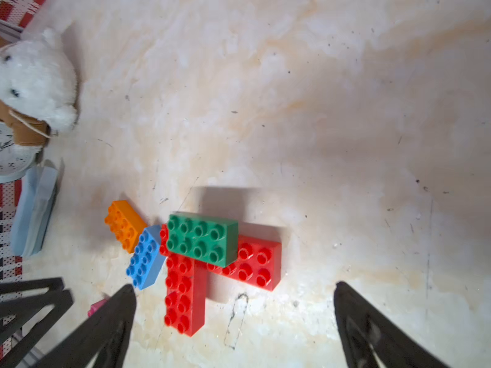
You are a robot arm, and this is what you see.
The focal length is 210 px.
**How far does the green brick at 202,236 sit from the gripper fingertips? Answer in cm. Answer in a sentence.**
The gap between the jaw tips and the green brick at 202,236 is about 8.1 cm.

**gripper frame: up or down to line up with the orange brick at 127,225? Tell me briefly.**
It's down.

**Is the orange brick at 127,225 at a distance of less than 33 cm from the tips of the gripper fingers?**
yes

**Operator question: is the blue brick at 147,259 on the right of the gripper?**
no

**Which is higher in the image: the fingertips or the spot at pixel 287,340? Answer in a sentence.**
In the image, the fingertips appear higher than the spot at pixel 287,340.

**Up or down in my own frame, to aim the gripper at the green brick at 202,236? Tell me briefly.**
The gripper should go down.

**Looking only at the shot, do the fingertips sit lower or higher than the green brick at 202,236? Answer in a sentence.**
The fingertips are lower in the shot.

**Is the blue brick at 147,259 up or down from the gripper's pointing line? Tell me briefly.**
Move down.

